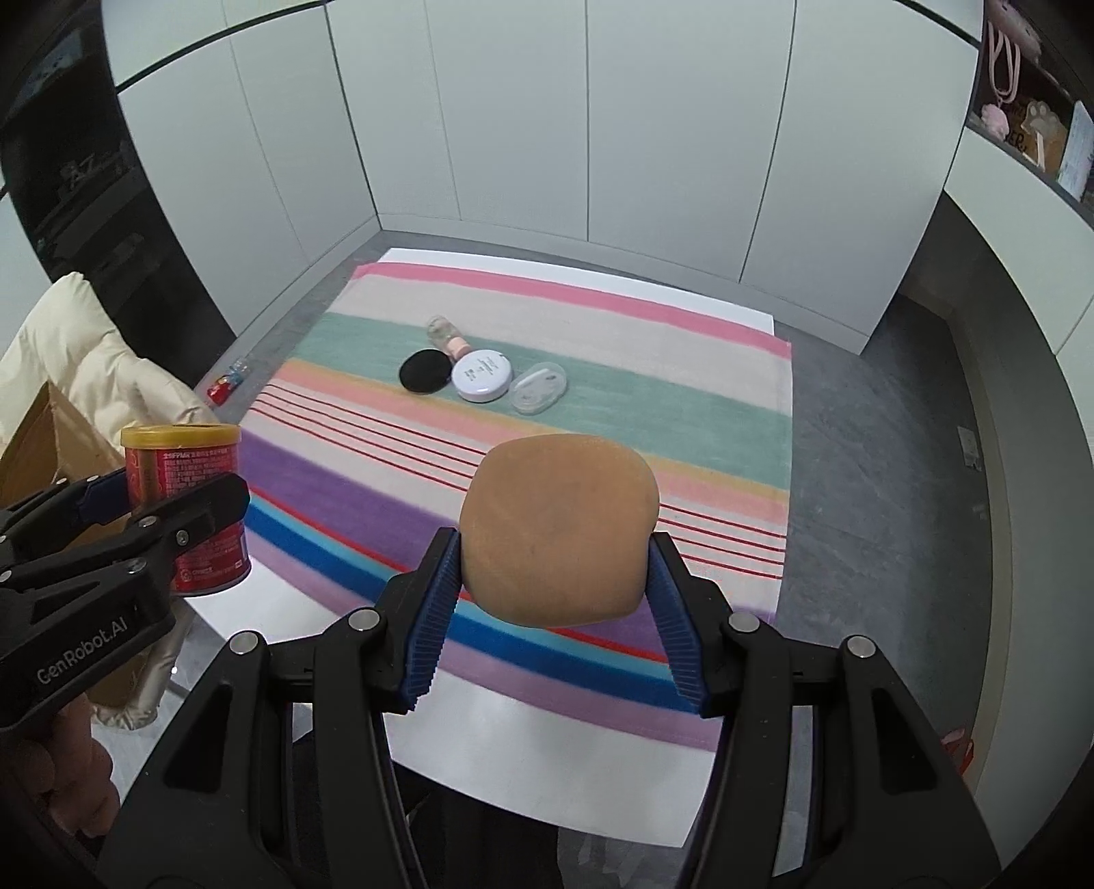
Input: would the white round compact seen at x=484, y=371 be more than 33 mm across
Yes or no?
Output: Yes.
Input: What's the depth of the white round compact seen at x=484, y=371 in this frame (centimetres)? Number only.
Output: 39.1
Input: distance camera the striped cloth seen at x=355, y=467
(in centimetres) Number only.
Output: 35.7
